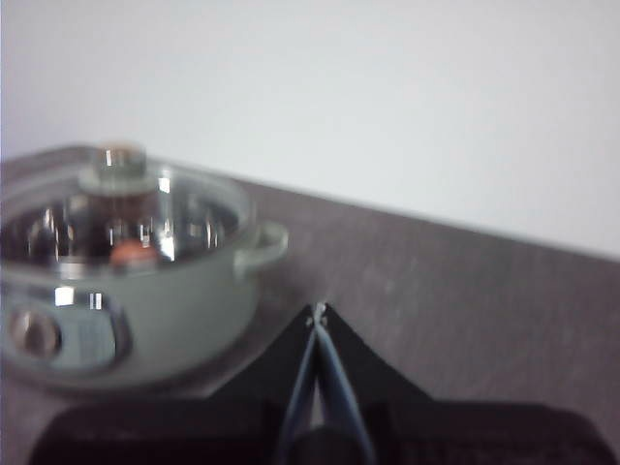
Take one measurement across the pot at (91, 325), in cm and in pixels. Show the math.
Actual size ≈ 19.8 cm
Edge pixels: (143, 152), (143, 383)
Size in the image = 383 - 152 = 231 px
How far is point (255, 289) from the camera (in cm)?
43.6
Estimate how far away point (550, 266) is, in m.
0.665
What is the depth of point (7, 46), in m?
1.009
